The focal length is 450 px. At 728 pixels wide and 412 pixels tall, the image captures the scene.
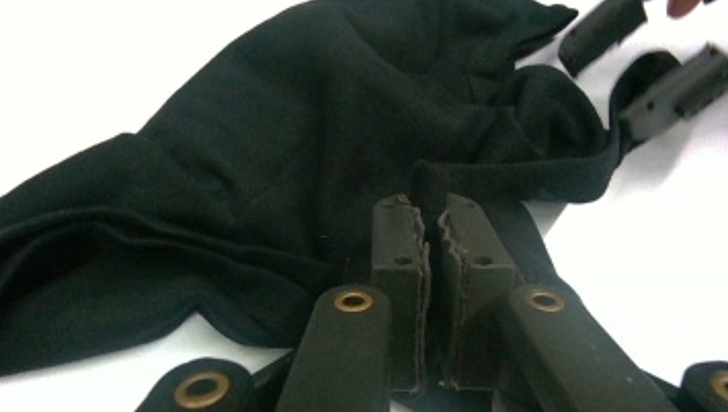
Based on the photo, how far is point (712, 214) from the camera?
19.1cm

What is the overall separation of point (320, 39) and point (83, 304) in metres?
0.122

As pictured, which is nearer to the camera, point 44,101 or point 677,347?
point 677,347

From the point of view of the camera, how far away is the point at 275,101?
0.559ft

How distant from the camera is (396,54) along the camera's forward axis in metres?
0.206

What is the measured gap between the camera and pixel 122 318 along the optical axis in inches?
5.54

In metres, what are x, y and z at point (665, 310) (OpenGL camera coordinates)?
(0.114, -0.039, -0.161)

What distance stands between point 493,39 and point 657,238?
130mm

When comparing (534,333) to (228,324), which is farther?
(228,324)

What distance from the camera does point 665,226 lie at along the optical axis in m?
0.186

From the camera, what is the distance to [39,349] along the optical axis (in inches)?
5.43

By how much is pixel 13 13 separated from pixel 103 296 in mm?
233

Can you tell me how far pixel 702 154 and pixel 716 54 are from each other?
0.241 ft

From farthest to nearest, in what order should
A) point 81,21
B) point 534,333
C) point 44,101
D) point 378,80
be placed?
point 81,21 > point 44,101 > point 378,80 > point 534,333

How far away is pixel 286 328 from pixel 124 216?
6.4 cm

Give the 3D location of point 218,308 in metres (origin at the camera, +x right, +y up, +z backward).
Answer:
(-0.046, -0.033, -0.142)

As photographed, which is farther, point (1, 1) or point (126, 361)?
point (1, 1)

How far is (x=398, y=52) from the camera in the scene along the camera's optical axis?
0.207m

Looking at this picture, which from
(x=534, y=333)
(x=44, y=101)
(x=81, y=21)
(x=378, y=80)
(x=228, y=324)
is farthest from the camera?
(x=81, y=21)

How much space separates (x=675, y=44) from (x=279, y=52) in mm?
258

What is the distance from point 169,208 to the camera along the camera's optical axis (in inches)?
5.78

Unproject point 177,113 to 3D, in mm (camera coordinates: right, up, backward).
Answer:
(-68, 34, -167)

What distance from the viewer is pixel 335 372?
0.191 ft
